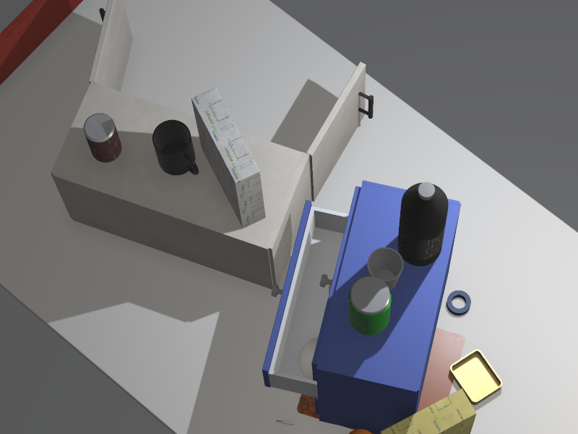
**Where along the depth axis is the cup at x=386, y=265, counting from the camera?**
approximately 3.34 m

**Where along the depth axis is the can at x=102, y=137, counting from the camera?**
approximately 3.52 m

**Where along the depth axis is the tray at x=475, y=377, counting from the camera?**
approximately 3.73 m

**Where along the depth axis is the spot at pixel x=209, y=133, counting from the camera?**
approximately 3.36 m

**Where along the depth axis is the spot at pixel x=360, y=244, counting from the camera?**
approximately 3.38 m

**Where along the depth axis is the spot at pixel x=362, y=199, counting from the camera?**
approximately 3.41 m

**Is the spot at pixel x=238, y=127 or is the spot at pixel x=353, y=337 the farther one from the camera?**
the spot at pixel x=238, y=127

